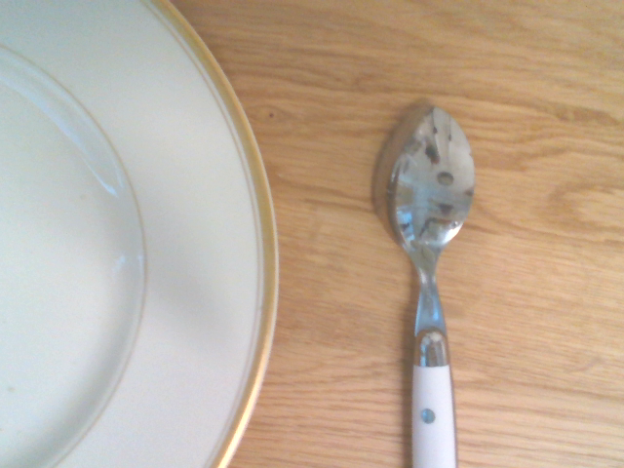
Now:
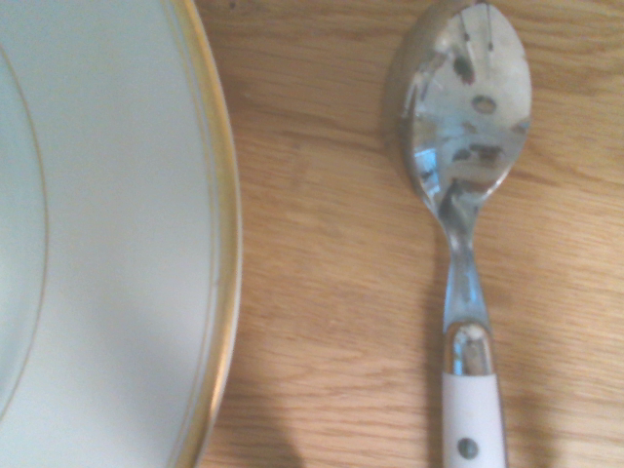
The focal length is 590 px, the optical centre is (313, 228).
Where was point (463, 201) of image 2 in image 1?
[430, 245]
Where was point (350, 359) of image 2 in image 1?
[350, 356]
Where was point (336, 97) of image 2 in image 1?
[341, 172]
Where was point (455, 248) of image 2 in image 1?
[424, 278]
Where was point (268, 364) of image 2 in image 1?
[292, 360]
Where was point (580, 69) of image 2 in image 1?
[514, 152]
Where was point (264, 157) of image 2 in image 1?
[290, 215]
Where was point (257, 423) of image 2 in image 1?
[285, 401]
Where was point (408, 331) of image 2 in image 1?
[391, 337]
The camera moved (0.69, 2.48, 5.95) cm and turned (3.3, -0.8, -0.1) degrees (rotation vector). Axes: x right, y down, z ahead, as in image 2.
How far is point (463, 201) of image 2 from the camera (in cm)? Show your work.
Same point in image 1: (430, 245)
Lens distortion: small
Corrected for the turn = (430, 245) rotated by (-3.3, 0.8, 0.1) degrees = (439, 279)
Disparity in y = 279 - 201 = 78 px
Pixels from centre = 279 - 228 = 51 px
Depth = (focal length * move down - pixels from centre * move ahead) / disparity = (590 * 2.48 - 51 * 5.95) / 78 = (1463.2 - 303.45) / 78 = 1159.75 / 78 = 14.9 cm
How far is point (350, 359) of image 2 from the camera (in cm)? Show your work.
Same point in image 1: (350, 356)
Lens distortion: small
Corrected for the turn = (350, 356) rotated by (-3.3, 0.8, 0.1) degrees = (359, 392)
Disparity in y = 392 - 359 = 33 px
Pixels from centre = 392 - 228 = 164 px
Depth = (focal length * move down - pixels from centre * move ahead) / disparity = (590 * 2.48 - 164 * 5.95) / 33 = (1463.2 - 975.8) / 33 = 487.4 / 33 = 14.8 cm
